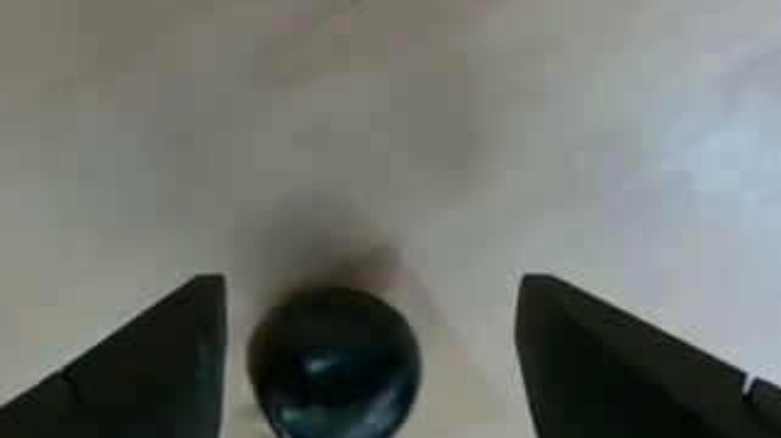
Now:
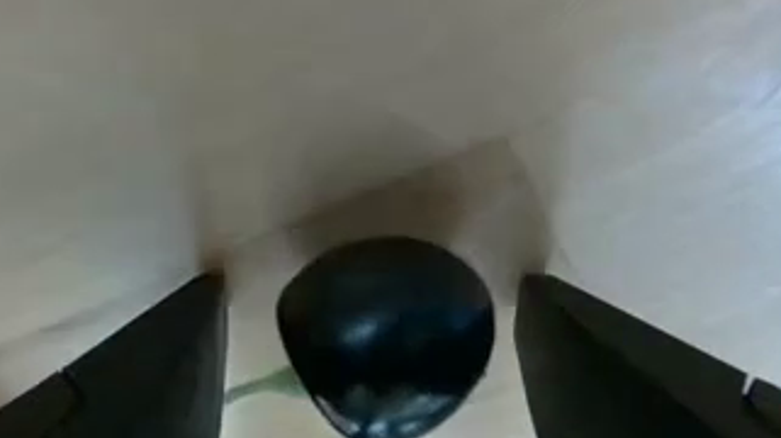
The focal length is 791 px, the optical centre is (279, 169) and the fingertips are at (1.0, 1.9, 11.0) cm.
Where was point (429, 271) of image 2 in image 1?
[370, 315]
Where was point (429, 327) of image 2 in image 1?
[370, 363]
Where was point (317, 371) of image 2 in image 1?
[280, 399]
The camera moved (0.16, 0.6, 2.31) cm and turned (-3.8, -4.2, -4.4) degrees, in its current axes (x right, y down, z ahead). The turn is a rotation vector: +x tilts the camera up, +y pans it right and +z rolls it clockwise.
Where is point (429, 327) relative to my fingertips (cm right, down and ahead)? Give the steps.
Match in image 1: (370, 363)
Lens distortion: too large to triangulate
Estimated depth ≈ 9.7 cm
Right of the camera = (x - centre x) × depth / focal length = (429 - 279) × 9.7 / 791 = 1.8 cm
Down from the camera = (y - centre y) × depth / focal length = (327 - 169) × 9.7 / 791 = 1.9 cm
From the fingertips = (right, down, depth) - fingertips = (1.8, 1.9, 9.7) - (1.0, 1.9, 11.0) = (0.8, 0.0, -1.3) cm
Between the fingers? yes
